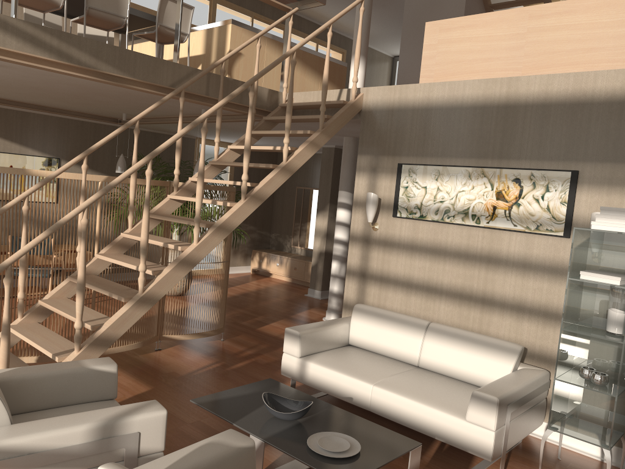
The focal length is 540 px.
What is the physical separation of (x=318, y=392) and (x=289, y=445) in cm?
165

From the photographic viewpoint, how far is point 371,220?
16.3 feet

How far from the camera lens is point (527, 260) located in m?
4.14

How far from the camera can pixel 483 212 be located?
14.3 feet

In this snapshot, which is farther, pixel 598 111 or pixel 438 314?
pixel 438 314

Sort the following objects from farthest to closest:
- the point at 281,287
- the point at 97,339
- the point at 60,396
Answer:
the point at 281,287
the point at 97,339
the point at 60,396

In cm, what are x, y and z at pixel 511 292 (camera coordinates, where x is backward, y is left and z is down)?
(-422, -155, 45)

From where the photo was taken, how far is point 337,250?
7.01 metres

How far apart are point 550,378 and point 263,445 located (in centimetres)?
230

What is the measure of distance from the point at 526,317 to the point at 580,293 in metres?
0.63

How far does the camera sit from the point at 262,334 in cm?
615

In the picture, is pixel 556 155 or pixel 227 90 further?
pixel 227 90

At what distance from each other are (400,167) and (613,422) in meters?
2.59

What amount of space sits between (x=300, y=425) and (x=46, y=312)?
2.23 m

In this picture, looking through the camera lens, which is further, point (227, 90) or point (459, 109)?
point (227, 90)

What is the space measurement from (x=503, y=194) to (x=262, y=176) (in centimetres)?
673

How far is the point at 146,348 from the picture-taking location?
5286 millimetres

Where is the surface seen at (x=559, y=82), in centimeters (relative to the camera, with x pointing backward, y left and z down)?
(-398, -182, -112)

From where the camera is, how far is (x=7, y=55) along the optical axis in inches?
153

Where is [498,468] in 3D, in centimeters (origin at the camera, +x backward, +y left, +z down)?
(-351, -120, 152)

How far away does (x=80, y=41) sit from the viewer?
420 cm

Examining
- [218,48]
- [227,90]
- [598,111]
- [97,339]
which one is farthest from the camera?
[218,48]

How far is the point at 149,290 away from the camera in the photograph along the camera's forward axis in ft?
12.1
